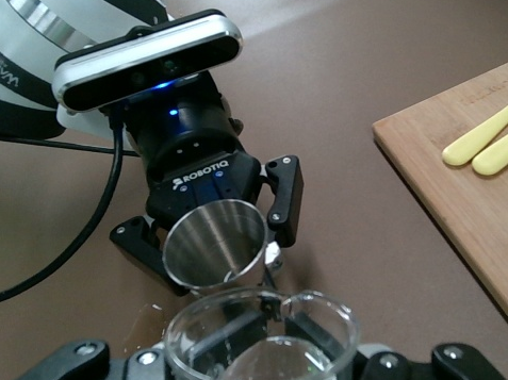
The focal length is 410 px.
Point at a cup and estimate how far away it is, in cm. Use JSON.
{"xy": [260, 357], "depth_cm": 13.0}
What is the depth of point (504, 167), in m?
0.328
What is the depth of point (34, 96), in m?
0.282
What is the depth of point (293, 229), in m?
0.226
